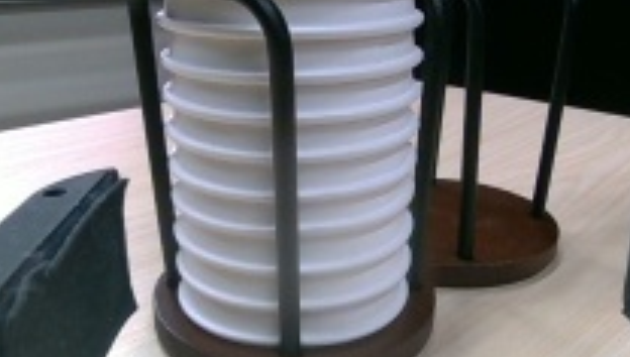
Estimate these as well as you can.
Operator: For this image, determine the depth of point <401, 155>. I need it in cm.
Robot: Along the camera's viewing axis, point <401, 155> is 21.6 centimetres out.
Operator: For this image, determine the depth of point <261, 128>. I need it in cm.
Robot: Along the camera's viewing axis, point <261, 128> is 19.2 centimetres out.
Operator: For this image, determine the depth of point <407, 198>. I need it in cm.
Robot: Along the camera's viewing axis, point <407, 198> is 22.5 centimetres out.
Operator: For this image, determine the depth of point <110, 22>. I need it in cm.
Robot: Along the camera's viewing axis, point <110, 22> is 160.6 centimetres out.
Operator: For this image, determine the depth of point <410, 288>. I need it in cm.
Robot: Along the camera's viewing axis, point <410, 288> is 25.5 centimetres out.
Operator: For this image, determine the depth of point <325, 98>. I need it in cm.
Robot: Along the camera's viewing axis, point <325, 98> is 19.1 centimetres out.
